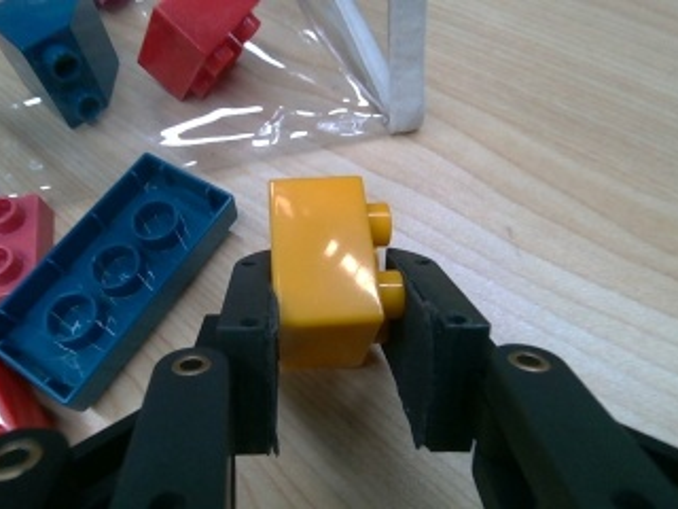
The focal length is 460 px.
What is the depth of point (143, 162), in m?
0.13
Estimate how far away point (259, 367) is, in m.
0.07
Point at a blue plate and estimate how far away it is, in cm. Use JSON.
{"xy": [106, 289], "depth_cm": 11.4}
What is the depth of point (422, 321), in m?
0.07
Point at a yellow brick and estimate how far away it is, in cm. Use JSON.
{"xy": [325, 268], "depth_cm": 8.2}
